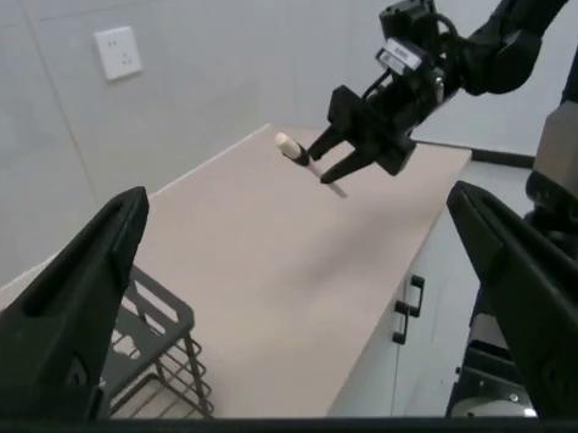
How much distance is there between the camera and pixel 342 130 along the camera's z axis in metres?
0.498

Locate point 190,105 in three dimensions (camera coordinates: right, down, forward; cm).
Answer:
(-23.3, -25.9, 91.6)

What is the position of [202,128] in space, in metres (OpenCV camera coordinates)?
(-0.218, -0.218, 0.977)

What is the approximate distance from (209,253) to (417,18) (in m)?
0.476

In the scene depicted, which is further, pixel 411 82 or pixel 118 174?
pixel 118 174

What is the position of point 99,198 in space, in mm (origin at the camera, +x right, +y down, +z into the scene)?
(-377, -34, 762)

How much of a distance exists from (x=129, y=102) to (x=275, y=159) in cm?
38.4

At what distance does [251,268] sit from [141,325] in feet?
1.135

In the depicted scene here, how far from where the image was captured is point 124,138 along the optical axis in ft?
2.555

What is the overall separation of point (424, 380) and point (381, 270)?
0.829 m

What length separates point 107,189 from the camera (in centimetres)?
77.7

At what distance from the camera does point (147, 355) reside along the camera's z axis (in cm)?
28.9

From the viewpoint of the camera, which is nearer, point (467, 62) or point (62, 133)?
point (467, 62)

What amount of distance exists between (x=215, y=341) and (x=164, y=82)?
570 millimetres

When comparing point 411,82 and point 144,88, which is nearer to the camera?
point 411,82

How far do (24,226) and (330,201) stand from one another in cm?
56.8

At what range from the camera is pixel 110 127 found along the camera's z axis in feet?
2.432

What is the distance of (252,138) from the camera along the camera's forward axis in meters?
1.163

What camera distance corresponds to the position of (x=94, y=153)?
72.7 cm

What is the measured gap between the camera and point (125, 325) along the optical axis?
1.054 ft

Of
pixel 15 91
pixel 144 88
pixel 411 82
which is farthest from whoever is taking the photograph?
pixel 144 88

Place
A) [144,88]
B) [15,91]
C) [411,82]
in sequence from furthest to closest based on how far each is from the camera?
1. [144,88]
2. [15,91]
3. [411,82]

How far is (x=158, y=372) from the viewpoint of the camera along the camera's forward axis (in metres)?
0.481
